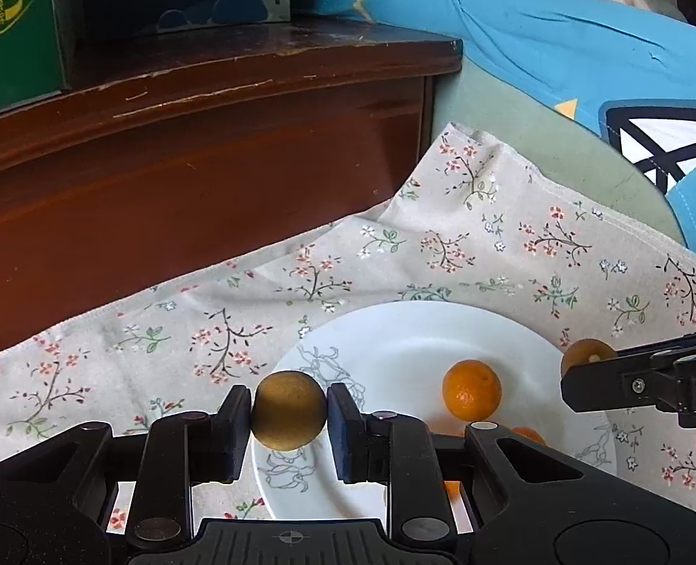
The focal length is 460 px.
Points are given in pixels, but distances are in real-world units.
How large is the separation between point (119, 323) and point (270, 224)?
0.137 metres

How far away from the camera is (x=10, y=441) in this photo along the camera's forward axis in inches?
8.11

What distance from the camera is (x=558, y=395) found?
10.15 inches

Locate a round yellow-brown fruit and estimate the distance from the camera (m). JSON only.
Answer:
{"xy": [289, 409], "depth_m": 0.142}

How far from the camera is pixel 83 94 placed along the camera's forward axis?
0.198m

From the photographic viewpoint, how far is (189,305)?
0.301m

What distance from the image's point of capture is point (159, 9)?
1.319 feet

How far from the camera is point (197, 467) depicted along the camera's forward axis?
0.098 metres

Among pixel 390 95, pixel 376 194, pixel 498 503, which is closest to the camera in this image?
pixel 498 503

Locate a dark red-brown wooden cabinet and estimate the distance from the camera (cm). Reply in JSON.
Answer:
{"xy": [145, 181], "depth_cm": 26.4}

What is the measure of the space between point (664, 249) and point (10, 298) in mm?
439

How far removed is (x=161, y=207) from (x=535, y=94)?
0.287 metres

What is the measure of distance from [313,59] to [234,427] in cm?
24.7

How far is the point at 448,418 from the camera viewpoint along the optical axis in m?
0.248

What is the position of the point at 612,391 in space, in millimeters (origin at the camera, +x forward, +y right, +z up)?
(144, 97, -39)

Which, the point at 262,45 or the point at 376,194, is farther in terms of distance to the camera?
the point at 376,194

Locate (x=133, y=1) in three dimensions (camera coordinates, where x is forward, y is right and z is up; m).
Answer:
(0.388, -0.222, 0.308)

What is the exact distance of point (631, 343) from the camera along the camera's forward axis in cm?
29.9

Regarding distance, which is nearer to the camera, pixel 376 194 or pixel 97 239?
pixel 97 239
